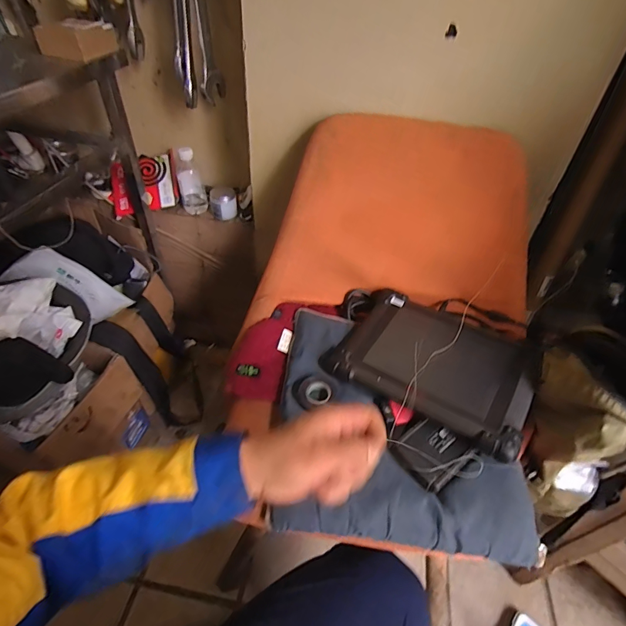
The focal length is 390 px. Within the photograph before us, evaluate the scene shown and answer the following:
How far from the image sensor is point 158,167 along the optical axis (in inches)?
37.98

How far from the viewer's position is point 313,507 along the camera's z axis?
510 mm

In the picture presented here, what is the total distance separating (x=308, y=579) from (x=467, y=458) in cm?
28.2

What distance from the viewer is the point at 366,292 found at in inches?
30.50

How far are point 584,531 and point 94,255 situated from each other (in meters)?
1.11

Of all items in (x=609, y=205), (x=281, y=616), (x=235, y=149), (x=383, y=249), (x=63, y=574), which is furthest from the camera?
(x=235, y=149)

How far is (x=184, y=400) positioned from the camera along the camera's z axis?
1.15m

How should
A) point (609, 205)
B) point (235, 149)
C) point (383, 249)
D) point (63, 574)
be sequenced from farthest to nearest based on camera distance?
point (235, 149)
point (609, 205)
point (383, 249)
point (63, 574)

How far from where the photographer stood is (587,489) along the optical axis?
617mm

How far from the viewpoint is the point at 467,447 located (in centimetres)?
55.8

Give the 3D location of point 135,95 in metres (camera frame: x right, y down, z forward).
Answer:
(-0.391, -0.480, 0.868)

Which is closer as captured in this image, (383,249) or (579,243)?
(383,249)

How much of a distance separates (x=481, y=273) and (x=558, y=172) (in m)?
0.25

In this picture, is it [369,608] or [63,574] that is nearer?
[63,574]

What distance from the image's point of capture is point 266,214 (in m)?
0.90

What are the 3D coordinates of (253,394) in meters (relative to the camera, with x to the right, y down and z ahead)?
(-0.100, 0.137, 0.659)

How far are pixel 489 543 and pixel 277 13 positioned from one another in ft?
2.84

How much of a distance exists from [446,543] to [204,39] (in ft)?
2.99

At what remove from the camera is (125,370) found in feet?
2.67

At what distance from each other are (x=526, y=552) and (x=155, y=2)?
3.645ft

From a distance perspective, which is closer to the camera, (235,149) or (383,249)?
(383,249)

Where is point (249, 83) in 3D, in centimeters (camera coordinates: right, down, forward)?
(-11.6, -42.2, 72.2)

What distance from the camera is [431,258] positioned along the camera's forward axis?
72.5 cm
